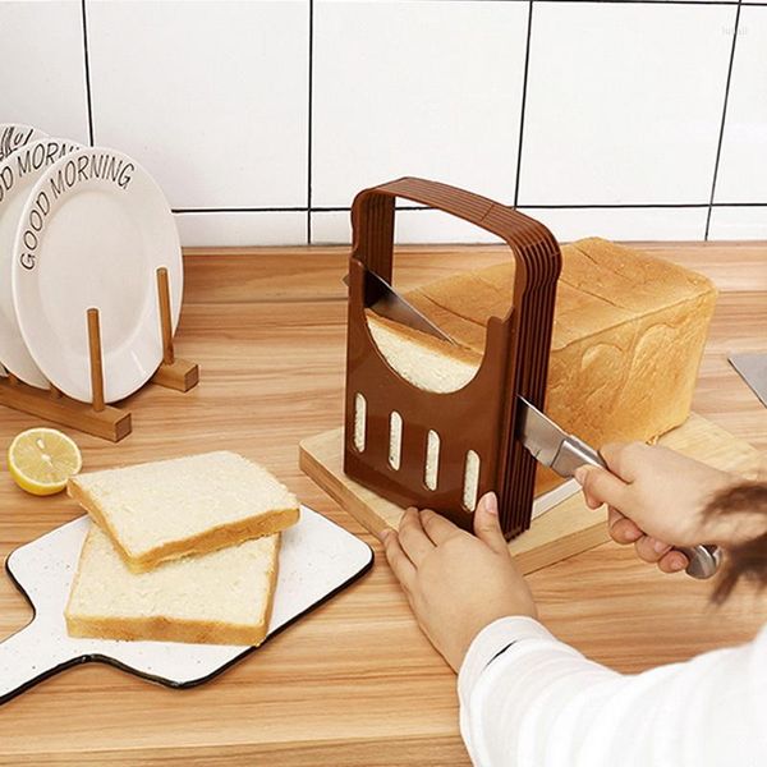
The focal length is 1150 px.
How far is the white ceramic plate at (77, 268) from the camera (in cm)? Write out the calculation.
Endpoints: (88, 148), (88, 404)
Physical size ≈ 24.8 cm
Size in pixels = 404 − 148 = 256 px
Depth = focal length × physical size / size in pixels = 1150 × 24.8 / 256 = 111.4 cm
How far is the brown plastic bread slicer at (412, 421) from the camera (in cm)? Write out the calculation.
Endpoints: (461, 188), (423, 508)
Physical size ≈ 25.6 cm
Size in pixels = √((461 − 423)² + (508 − 188)²) = 322 px
Depth = focal length × physical size / size in pixels = 1150 × 25.6 / 322 = 91.4 cm
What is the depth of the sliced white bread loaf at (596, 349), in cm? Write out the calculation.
Endpoints: (369, 314), (687, 416)
Physical size ≈ 29.6 cm
Size in pixels = √((687 − 369)² + (416 − 314)²) = 334 px
Depth = focal length × physical size / size in pixels = 1150 × 29.6 / 334 = 101.9 cm
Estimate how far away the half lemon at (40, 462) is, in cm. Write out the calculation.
Endpoints: (7, 461), (82, 461)
Physical size ≈ 6.5 cm
Size in pixels = 82 − 7 = 75 px
Depth = focal length × physical size / size in pixels = 1150 × 6.5 / 75 = 99.7 cm
